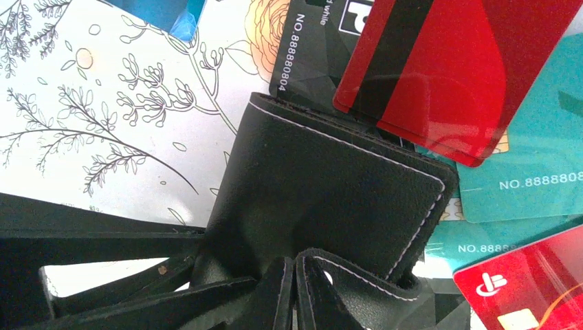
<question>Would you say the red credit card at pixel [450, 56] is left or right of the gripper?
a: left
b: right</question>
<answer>b</answer>
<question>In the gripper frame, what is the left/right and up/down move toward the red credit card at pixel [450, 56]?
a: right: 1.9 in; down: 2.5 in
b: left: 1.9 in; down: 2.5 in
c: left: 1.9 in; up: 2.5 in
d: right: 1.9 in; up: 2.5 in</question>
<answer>d</answer>
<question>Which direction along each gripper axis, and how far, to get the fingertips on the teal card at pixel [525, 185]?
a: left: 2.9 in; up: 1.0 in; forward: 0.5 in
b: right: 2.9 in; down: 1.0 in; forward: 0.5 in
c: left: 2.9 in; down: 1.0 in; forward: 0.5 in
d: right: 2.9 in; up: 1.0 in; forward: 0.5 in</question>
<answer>d</answer>
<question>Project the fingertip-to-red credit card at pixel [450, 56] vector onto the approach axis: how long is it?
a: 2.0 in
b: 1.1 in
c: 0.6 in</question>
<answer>b</answer>
